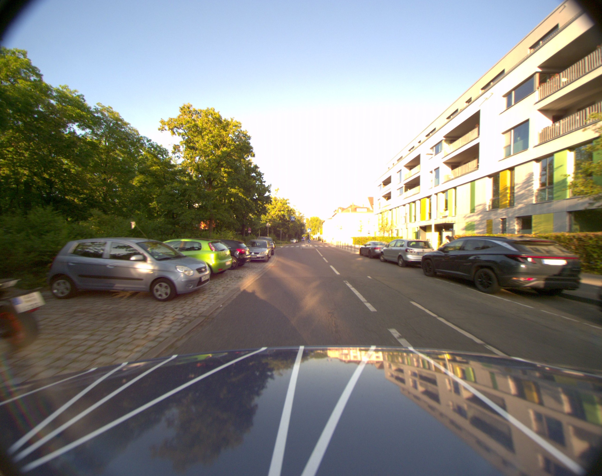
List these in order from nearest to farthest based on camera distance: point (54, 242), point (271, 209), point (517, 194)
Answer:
point (54, 242) → point (517, 194) → point (271, 209)

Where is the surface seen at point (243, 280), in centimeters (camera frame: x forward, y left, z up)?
(856, 238, -163)

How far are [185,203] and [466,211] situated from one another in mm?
24133

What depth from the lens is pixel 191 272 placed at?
5788 millimetres

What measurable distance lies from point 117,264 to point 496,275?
1003 cm

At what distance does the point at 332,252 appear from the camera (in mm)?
21773

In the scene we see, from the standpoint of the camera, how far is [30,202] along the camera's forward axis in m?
18.8

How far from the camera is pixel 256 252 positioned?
13.4m

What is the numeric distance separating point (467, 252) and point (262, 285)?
6.90 metres

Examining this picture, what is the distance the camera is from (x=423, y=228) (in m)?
26.9

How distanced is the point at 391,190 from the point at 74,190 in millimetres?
40867

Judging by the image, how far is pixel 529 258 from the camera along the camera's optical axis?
5.16m

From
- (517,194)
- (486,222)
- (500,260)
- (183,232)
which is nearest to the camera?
(500,260)

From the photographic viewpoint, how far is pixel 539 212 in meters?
13.9

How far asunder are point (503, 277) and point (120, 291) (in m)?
9.55

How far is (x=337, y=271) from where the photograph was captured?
31.8ft

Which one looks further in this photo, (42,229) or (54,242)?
(42,229)

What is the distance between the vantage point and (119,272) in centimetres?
498

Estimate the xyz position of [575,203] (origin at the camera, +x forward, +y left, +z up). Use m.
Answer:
(12.04, -15.58, 2.11)

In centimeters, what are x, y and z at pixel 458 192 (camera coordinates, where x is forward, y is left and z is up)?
(2133, -1574, 481)

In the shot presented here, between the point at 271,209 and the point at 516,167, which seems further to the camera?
the point at 271,209

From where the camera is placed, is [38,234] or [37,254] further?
[38,234]

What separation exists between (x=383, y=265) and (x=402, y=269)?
1.64 meters
